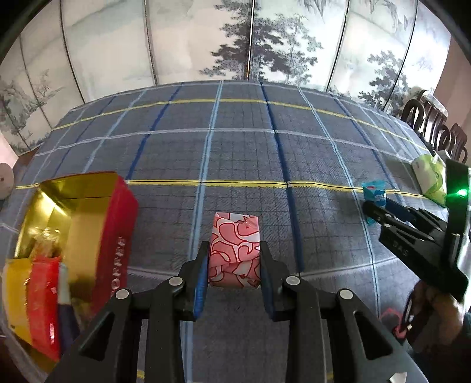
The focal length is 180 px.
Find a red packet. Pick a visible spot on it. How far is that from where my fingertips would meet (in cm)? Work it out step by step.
Where the fingertips would meet: pixel (234, 247), depth ≈ 13.1 cm
Red packet: pixel (234, 250), depth ≈ 10.4 cm
Forward = object depth - fingertip depth = 10.4 - 13.1 = -2.7 cm
Right of the fingertips ≈ 0.0 cm
Down from the fingertips ≈ -0.5 cm
Distance = √(forward² + right² + down²) = √((-2.7)² + 0.0² + (-0.5)²) = 2.7 cm
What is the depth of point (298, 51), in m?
0.632
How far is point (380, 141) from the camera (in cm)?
29.8
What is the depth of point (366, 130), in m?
0.315
